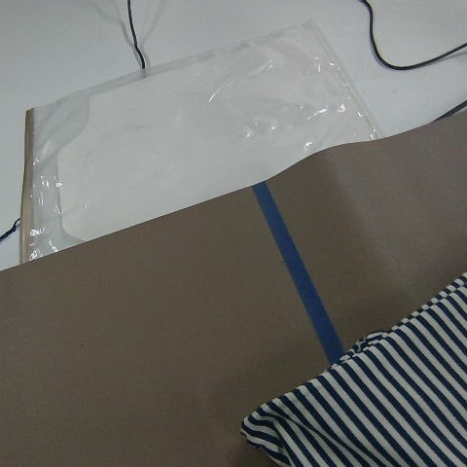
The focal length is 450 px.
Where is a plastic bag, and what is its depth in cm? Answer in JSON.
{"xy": [136, 148], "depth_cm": 50.7}
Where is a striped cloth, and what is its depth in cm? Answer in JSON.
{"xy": [405, 399], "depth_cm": 21.2}
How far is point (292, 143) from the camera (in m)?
0.466
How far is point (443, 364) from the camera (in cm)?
21.7
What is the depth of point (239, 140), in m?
0.482
